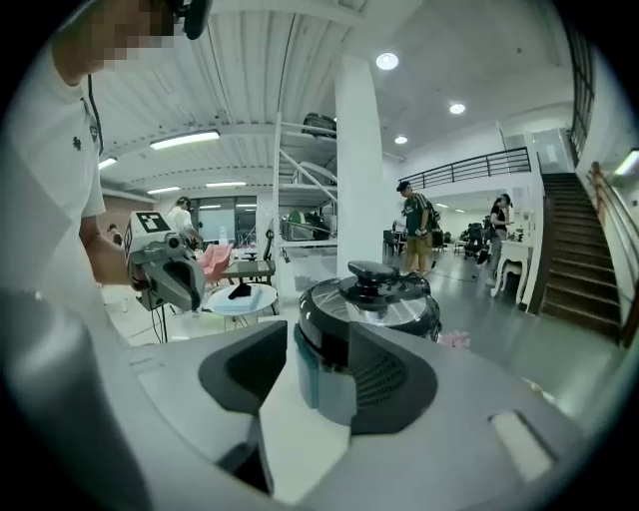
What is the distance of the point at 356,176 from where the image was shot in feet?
2.959

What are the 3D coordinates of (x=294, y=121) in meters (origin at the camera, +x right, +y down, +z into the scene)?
(-0.419, -2.164, 2.025)

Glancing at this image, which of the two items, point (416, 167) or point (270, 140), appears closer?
point (270, 140)

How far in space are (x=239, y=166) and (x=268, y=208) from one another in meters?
1.835

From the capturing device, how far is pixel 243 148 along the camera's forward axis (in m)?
2.751

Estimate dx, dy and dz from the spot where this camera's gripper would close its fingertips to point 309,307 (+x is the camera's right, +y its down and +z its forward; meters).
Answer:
(-0.010, 0.039, 0.132)

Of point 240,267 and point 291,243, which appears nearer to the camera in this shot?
point 291,243

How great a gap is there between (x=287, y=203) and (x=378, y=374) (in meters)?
1.866

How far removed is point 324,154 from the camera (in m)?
1.337

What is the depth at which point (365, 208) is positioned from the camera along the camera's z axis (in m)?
0.937

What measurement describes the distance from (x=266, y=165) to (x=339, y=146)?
11.959ft

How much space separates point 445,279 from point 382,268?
300.2 cm

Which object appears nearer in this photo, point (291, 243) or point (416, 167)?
point (291, 243)

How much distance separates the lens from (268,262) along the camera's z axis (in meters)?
2.220

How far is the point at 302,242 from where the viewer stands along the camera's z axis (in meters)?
1.124

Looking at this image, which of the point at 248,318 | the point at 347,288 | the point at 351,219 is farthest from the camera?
the point at 248,318

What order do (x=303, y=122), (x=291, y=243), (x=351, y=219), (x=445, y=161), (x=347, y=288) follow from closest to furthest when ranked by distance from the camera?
1. (x=347, y=288)
2. (x=351, y=219)
3. (x=291, y=243)
4. (x=303, y=122)
5. (x=445, y=161)

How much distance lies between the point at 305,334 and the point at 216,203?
6419 millimetres

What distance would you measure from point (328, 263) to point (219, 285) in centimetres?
261.0

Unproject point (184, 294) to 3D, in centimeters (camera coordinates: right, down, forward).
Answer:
(-17.3, 5.5, 15.2)

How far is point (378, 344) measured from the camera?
69 millimetres

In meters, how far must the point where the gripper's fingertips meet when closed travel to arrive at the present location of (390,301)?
0.158

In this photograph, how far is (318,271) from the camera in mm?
1293

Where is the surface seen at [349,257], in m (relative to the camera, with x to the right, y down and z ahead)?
(0.197, 0.040, 0.959)

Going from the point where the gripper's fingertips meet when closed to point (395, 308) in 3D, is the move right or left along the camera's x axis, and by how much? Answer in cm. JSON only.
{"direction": "right", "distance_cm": 11.8}

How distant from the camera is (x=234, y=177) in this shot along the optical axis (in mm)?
4054

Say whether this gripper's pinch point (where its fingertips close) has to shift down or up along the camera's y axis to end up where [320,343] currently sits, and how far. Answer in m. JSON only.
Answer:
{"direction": "down", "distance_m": 0.076}
